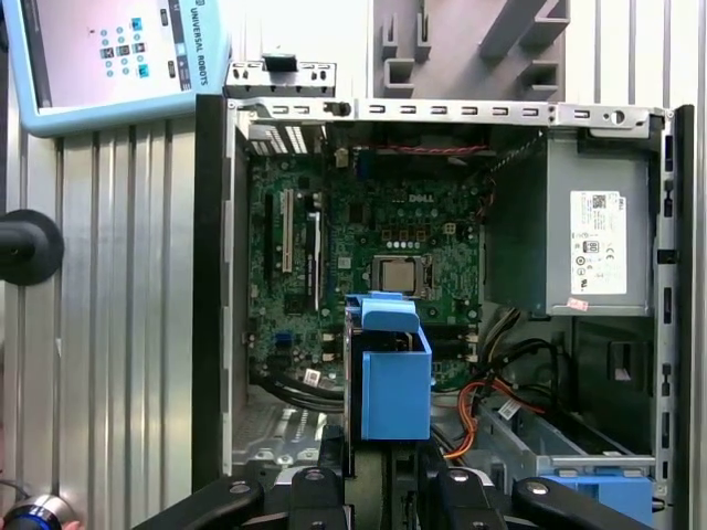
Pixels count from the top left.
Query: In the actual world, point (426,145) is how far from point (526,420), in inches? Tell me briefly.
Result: They're about 11.8 inches apart.
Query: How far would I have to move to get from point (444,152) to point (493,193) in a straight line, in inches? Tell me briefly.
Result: 6.0 inches
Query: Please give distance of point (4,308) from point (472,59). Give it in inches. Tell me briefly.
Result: Roughly 22.9 inches in a straight line.
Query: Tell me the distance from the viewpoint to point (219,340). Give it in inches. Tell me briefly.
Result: Point (219,340) sits about 12.1 inches away.
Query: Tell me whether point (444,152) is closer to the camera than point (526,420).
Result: yes
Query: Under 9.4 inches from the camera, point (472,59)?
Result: no
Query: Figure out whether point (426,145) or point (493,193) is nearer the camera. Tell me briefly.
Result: Point (426,145) is nearer the lens.
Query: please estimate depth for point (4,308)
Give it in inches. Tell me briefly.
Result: Somewhere near 18.6 inches.
